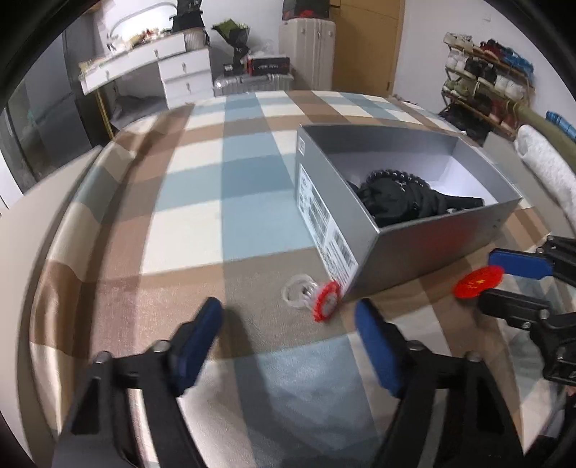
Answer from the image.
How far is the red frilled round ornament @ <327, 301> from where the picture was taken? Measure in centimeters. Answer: Maybe 11.1 centimetres.
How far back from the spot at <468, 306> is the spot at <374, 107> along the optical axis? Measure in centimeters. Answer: 24.5 centimetres more distance.
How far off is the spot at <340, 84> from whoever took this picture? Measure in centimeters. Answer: Close to 162.0 centimetres.
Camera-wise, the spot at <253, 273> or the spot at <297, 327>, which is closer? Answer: That's the spot at <297, 327>.
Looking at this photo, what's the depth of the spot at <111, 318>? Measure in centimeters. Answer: The depth is 10.9 centimetres.
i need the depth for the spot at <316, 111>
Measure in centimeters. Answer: Close to 31.5 centimetres.
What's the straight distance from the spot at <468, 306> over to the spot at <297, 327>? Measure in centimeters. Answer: I'd say 12.7 centimetres.
